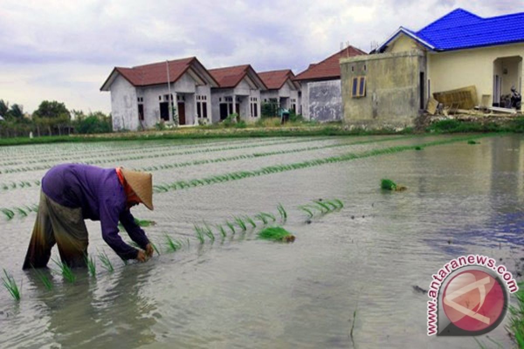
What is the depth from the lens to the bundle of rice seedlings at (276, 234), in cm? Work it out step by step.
Opposite edges: (258, 233), (295, 237)
Actual size across the view ≈ 35.4 cm
Size in the image = √((295 − 258)² + (237 − 233)²) = 37 px
Focal length ≈ 470 px
Distance from the camera = focal length × actual size ÷ size in the image = 470 × 35.4 ÷ 37 = 449.7 cm
